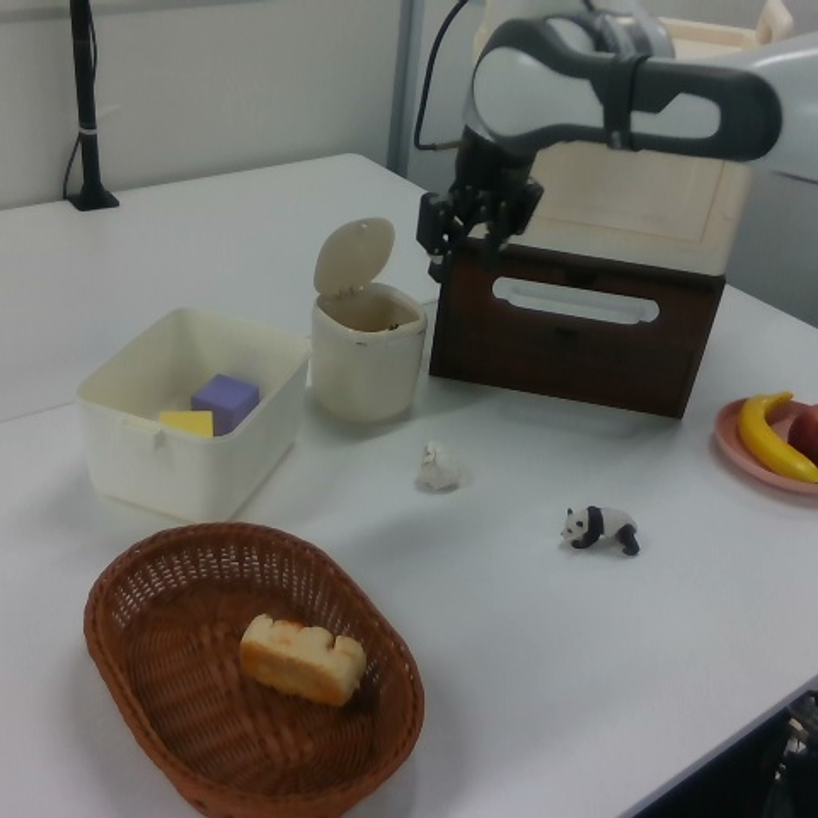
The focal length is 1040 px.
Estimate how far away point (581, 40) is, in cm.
79.5
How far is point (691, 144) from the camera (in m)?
0.719
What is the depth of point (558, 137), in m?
0.796
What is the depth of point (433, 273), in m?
1.077
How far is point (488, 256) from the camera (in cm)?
111.1
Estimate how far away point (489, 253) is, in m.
1.107
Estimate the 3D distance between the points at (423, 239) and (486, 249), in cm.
9.7
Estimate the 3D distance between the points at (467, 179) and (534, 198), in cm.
10.0
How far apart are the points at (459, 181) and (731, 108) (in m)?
0.356
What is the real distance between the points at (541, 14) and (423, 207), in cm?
22.0
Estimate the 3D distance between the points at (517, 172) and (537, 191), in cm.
8.2
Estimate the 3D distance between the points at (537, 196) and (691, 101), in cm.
36.5
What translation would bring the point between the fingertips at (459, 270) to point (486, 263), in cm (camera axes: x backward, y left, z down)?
-0.9, -3.0, -0.8
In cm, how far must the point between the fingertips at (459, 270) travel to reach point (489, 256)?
3.6
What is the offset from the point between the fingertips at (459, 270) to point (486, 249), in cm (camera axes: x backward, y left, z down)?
-0.3, -2.9, -2.2
